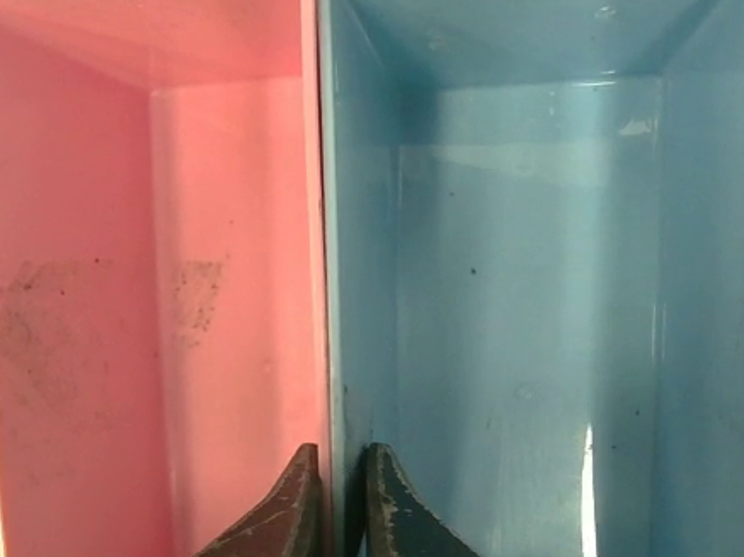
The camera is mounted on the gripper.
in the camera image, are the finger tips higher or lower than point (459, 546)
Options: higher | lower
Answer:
higher
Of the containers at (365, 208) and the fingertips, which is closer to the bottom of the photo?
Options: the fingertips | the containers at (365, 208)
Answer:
the fingertips
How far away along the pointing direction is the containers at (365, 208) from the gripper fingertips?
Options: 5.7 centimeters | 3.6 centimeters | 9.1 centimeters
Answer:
3.6 centimeters
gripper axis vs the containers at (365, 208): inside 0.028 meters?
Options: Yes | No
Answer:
No
